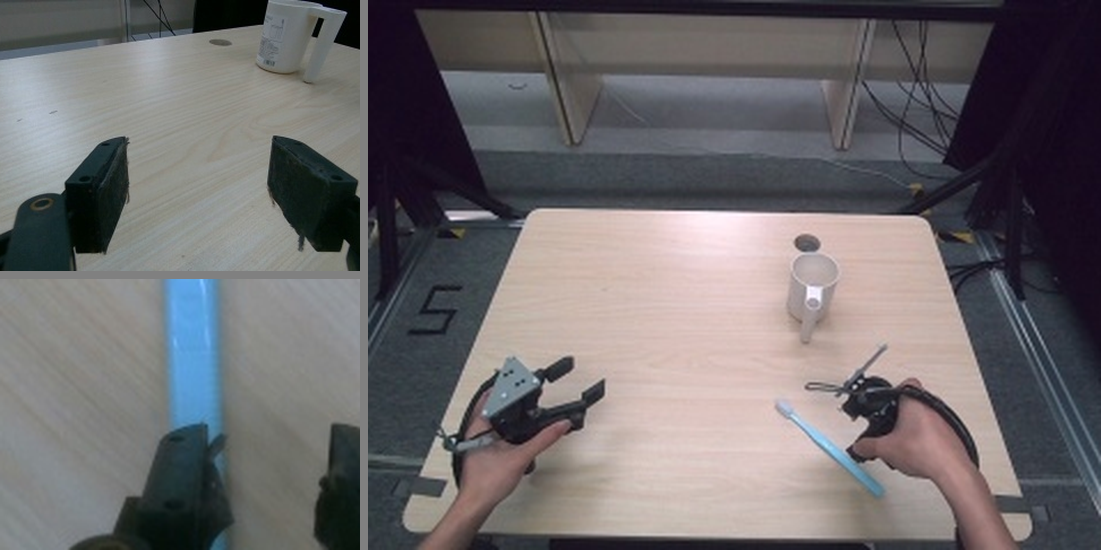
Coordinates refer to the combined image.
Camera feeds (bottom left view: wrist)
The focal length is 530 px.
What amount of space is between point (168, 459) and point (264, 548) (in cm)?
6.3

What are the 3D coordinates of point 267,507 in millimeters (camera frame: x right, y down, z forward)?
(23, 25, 138)

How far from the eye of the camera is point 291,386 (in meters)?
0.13

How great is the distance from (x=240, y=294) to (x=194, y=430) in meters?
0.05

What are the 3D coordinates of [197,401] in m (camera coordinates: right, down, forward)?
(0.005, -0.003, 0.130)

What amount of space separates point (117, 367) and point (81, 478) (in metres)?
0.03

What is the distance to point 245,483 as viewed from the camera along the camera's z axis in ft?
0.45

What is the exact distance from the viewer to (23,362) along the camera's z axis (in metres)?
0.14

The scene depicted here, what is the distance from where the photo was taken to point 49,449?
144 mm

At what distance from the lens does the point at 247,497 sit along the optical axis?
0.14m

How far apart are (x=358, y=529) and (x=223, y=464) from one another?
0.06 meters

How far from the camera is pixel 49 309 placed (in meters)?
0.14

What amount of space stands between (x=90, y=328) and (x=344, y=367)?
6.6 cm

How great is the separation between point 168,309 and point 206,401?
0.02 meters

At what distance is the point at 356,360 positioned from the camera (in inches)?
5.16

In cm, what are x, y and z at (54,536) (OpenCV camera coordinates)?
(-3.4, 3.4, 14.7)

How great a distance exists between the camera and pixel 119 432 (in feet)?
0.46

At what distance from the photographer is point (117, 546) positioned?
0.07 m
